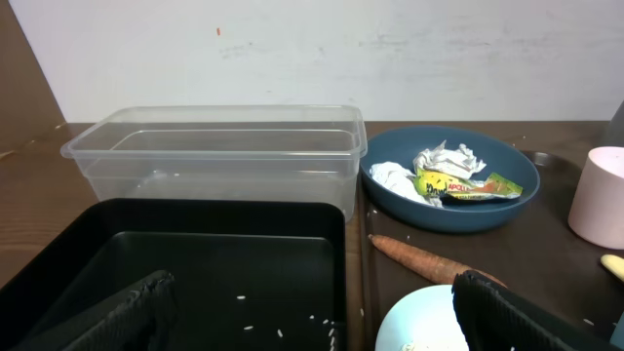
Query: Would you say the black tray @ (258, 250) is left or right of the gripper?
A: right
B: left
Result: B
Query: How far is the black tray @ (258, 250) from where the picture was taken?
A: 7.8 cm
B: 67.2 cm
C: 32.7 cm
D: 16.0 cm
Result: C
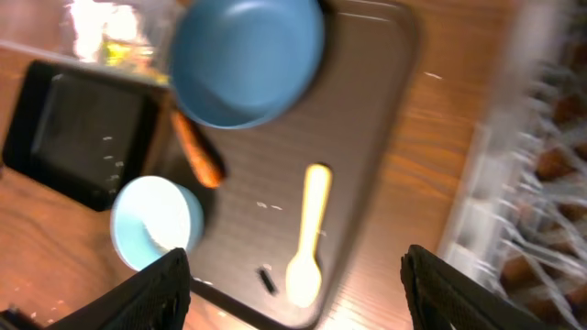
Query: Would you say the black tray @ (331, 132) is left or right of the gripper?
A: left
B: right
Result: B
Query: How far is the black tray @ (331, 132) from where the picture was taken?
A: 69.7 cm
B: 35.4 cm
C: 18.0 cm
Result: B
